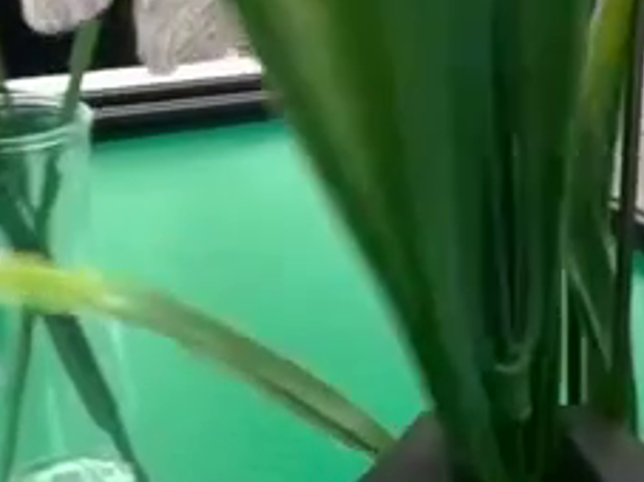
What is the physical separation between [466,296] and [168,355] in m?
0.358

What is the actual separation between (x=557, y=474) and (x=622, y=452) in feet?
0.039

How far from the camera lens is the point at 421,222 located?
84mm

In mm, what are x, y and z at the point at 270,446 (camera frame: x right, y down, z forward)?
(-20, 83, 369)

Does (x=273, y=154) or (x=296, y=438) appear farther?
(x=273, y=154)

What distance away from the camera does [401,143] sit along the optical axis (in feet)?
0.266

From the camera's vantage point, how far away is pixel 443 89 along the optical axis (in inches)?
3.14

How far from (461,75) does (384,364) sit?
0.350 m

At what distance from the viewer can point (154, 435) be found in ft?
1.235

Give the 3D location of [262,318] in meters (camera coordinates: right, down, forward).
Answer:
(-0.028, 0.039, 0.461)

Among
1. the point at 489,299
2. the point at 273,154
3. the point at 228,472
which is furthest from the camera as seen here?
the point at 273,154

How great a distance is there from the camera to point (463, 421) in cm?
9.1

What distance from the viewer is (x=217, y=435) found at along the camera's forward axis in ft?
1.232

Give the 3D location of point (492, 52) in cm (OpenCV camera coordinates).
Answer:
(1.5, -1.6, 8.0)

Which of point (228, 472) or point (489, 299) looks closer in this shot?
point (489, 299)

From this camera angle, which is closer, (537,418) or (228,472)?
(537,418)

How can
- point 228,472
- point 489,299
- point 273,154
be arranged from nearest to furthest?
point 489,299
point 228,472
point 273,154

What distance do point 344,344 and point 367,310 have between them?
0.112 ft

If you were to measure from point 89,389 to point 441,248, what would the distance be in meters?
0.244

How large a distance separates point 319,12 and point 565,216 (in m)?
0.031

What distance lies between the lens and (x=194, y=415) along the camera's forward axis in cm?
38.8

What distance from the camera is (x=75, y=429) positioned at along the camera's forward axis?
0.312 m

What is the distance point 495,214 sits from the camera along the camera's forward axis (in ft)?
0.279
